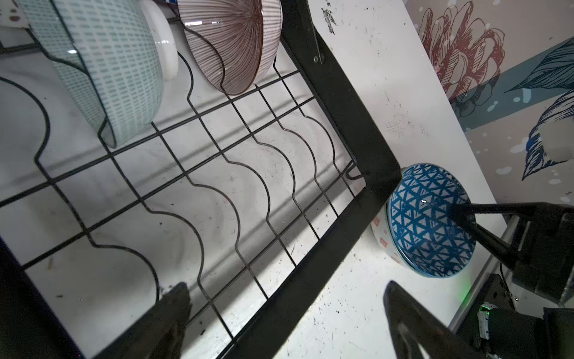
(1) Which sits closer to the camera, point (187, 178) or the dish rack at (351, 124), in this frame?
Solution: point (187, 178)
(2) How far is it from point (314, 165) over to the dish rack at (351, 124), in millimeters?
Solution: approximately 60 millimeters
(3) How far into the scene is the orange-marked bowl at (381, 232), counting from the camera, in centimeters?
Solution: approximately 23.0 centimeters
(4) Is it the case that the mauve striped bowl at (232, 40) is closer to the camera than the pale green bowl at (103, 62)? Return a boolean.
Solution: false
